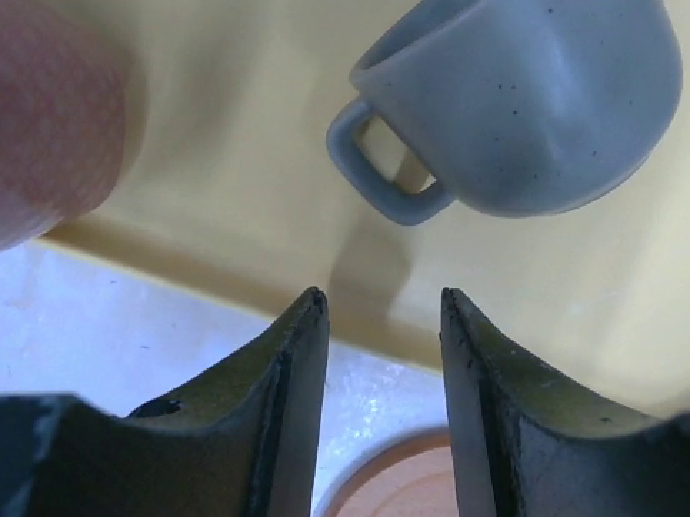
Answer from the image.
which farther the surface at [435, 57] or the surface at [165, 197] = surface at [165, 197]
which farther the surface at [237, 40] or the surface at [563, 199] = surface at [237, 40]
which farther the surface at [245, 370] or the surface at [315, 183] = surface at [315, 183]
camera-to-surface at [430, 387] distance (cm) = 18.1
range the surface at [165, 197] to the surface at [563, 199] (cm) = 10.1
